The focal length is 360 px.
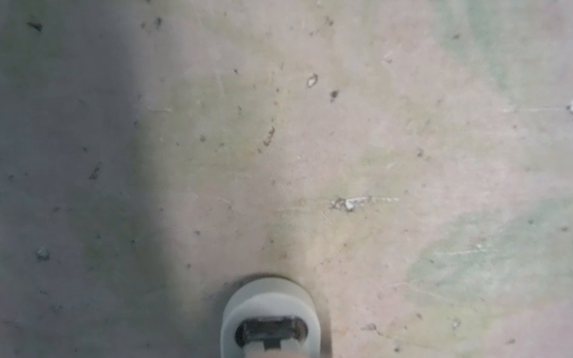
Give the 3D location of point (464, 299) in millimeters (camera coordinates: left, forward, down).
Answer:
(-50, 99, 32)

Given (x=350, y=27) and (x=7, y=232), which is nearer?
(x=350, y=27)

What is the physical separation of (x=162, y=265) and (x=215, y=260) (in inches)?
0.63

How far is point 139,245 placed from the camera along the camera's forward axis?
0.10 meters

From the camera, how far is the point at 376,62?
0.08m

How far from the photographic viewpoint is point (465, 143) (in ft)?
0.28

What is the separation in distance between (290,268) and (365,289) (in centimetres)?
2.2

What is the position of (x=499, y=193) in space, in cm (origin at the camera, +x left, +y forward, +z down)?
(-5.4, 8.9, 0.4)

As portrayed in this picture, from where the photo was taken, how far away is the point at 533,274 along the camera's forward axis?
0.311 feet

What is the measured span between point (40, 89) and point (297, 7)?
6.7 centimetres

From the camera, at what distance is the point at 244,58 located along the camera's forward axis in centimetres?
8.5

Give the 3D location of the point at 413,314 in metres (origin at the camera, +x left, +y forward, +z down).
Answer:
(-0.036, 0.101, 0.036)

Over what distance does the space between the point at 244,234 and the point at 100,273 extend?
46 mm

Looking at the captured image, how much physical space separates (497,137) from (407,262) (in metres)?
0.04

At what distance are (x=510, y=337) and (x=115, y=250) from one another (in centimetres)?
11.6

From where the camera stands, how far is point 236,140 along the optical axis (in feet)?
0.30

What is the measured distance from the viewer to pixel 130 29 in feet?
0.28

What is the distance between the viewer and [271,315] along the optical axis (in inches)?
3.75

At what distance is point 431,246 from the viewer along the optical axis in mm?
95
